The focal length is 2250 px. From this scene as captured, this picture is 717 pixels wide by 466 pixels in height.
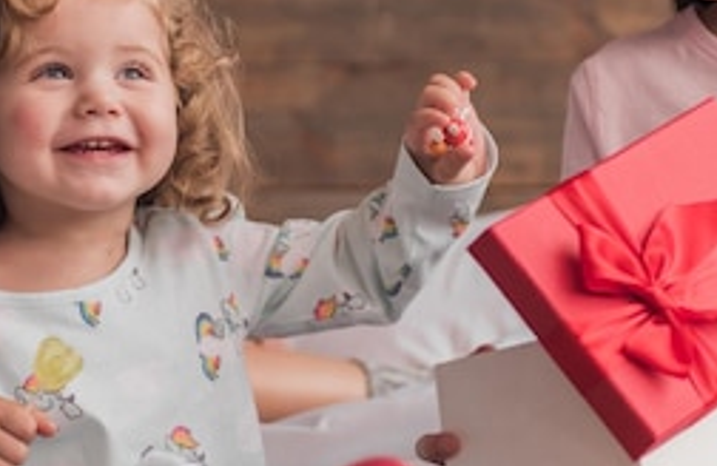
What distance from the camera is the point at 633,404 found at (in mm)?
1323

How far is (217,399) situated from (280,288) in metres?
0.10

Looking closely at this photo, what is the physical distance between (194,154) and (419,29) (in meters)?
1.34

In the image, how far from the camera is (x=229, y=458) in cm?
155

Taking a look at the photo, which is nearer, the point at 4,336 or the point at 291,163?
the point at 4,336

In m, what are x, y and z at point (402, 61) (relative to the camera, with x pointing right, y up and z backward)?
(0.06, 0.22, -2.91)

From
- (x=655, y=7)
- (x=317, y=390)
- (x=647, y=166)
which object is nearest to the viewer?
(x=647, y=166)

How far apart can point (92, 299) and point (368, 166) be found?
4.64 ft

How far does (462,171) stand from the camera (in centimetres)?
150

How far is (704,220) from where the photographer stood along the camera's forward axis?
4.53 ft

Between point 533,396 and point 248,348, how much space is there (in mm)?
845

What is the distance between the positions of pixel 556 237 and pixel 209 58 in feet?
1.08

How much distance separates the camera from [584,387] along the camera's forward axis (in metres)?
1.35

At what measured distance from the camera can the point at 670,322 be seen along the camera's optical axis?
1336 mm

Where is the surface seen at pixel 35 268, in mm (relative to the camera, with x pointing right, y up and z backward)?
(-220, -24, -1530)

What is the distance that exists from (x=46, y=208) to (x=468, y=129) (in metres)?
0.29

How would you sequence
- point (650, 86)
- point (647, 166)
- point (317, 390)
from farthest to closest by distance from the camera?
1. point (317, 390)
2. point (650, 86)
3. point (647, 166)

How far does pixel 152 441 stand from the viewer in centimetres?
150

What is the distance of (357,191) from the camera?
2.90 metres

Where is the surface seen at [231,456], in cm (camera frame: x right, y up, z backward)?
(-9, -15, -155)

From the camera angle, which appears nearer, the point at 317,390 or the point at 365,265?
the point at 365,265

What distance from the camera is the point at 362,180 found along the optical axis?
115 inches

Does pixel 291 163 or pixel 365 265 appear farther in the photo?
pixel 291 163
